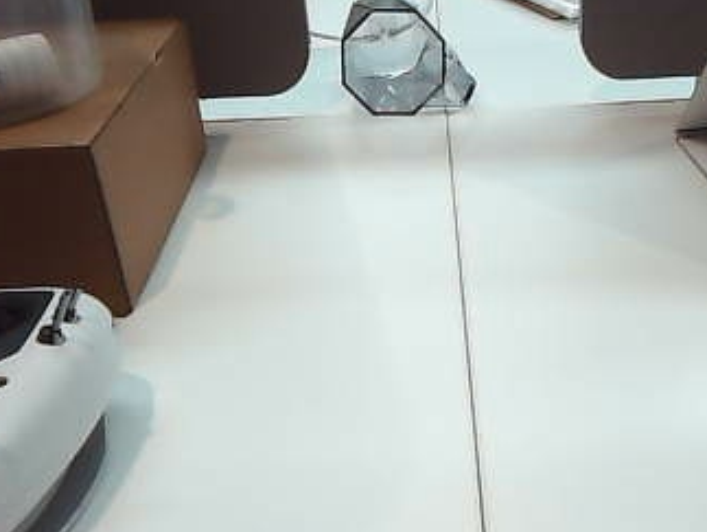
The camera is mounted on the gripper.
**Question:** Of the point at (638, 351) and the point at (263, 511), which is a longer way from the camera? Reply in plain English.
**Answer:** The point at (638, 351) is farther.

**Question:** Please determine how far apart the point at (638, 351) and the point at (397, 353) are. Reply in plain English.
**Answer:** Estimated: 4.4 inches.

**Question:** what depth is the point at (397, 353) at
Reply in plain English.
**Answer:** 18.4 inches or so.

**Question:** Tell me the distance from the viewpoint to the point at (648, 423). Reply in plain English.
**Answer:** 15.8 inches or so.

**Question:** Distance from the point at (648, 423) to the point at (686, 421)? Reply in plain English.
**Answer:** It comes to 0.6 inches.

